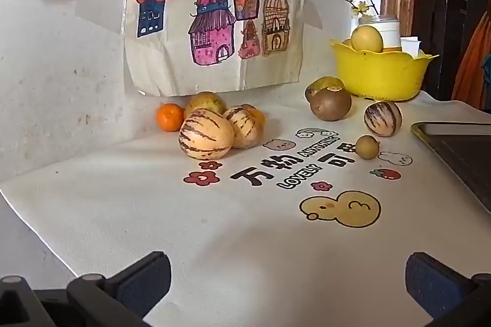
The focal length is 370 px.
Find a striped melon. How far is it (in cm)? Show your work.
Pixel: (205, 134)
Edge pixels: (182, 124), (230, 148)
Size in the image = √((230 - 182)² + (148 - 124)²) = 54 px
Physical size ≈ 5.0 cm
Distance = focal length · physical size / size in the image = 370 · 5.0 / 54 = 34.3 cm
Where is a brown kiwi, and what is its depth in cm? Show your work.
Pixel: (329, 102)
Edge pixels: (310, 103), (351, 103)
Size in the image = 351 - 310 = 41 px
Physical size ≈ 6.0 cm
Distance = focal length · physical size / size in the image = 370 · 6.0 / 41 = 54.1 cm
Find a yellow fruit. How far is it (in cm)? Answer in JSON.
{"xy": [365, 37], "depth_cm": 59.5}
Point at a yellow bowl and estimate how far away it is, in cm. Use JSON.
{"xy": [393, 76], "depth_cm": 62.4}
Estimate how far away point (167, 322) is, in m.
0.163
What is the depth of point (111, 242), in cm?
21.7
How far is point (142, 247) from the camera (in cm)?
21.7
